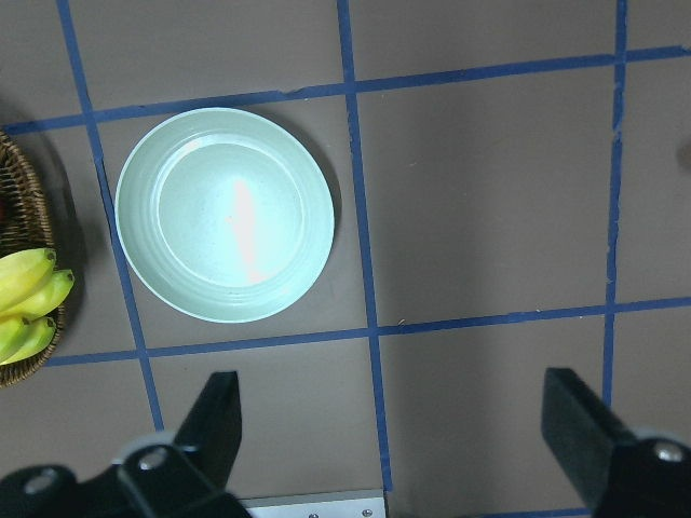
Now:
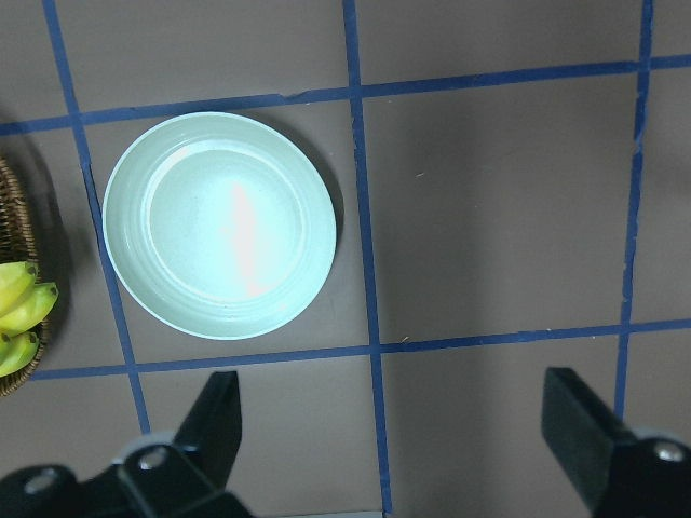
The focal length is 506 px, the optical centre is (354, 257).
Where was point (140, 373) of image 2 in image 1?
[151, 358]
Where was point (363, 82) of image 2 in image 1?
[357, 78]
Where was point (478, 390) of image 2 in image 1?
[472, 370]
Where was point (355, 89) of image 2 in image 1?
[350, 84]
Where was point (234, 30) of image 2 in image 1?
[237, 32]
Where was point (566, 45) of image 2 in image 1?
[547, 41]
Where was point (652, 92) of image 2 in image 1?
[629, 83]
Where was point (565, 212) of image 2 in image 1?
[550, 197]
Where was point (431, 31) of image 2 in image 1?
[420, 30]
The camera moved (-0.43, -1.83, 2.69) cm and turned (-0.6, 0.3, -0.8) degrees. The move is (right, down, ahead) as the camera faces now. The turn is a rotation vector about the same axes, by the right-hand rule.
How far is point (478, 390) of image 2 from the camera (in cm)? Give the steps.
In image 1: (472, 370)
Lens distortion: small
With the camera's turn undone = (472, 370) rotated by (0.6, -0.3, 0.8) degrees = (467, 366)
Parallax in y = 366 − 390 = -24 px
Pixels from centre = 366 − 257 = 109 px
Depth = (focal length × move down − pixels from centre × move ahead) ÷ parallax = (506 × (-1.83) − 109 × 2.69) ÷ (-24) = (-925.98 − 293.21) ÷ (-24) = -1219.19 ÷ (-24) = 50.8 cm
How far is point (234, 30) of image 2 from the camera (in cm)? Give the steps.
In image 1: (237, 32)
Lens distortion: small
With the camera's turn undone = (237, 32) rotated by (0.6, -0.3, 0.8) degrees = (237, 24)
Parallax in y = 24 − 30 = -6 px, too small to triangulate
Depth by eye ≈ 40.7 cm
